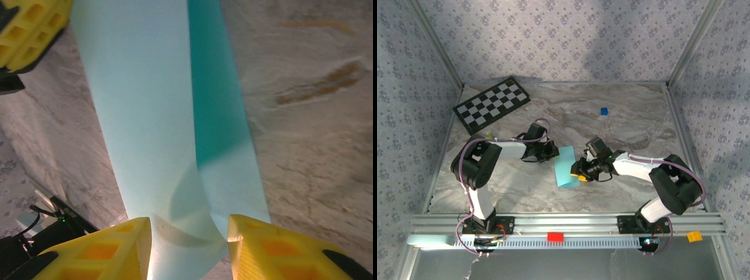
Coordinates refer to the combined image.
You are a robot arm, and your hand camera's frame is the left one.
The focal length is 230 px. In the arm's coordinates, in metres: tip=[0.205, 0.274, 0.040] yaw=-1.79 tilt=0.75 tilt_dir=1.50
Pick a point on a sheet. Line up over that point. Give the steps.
Sheet: at (146, 105)
Spot straight below the gripper: (226, 192)
Offset right in the image ≈ -0.050 m
Offset up in the image ≈ 0.033 m
Image right, in the arm's axes = (cos(yaw), sin(yaw)) = (cos(-1.79), sin(-1.79)) = (-0.217, -0.976)
Image up, in the arm's axes = (-sin(yaw), cos(yaw)) = (0.976, -0.217)
Move = offset right × image right + offset up × image up = -0.050 × (-0.217, -0.976) + 0.033 × (0.976, -0.217) = (0.043, 0.042) m
Goal = tip + move = (0.205, 0.274) + (0.043, 0.042) = (0.248, 0.316) m
Distance to move = √(0.043² + 0.042²) = 0.060 m
Lined up before the move (within 0.02 m)? 0.060 ≥ 0.02, so no
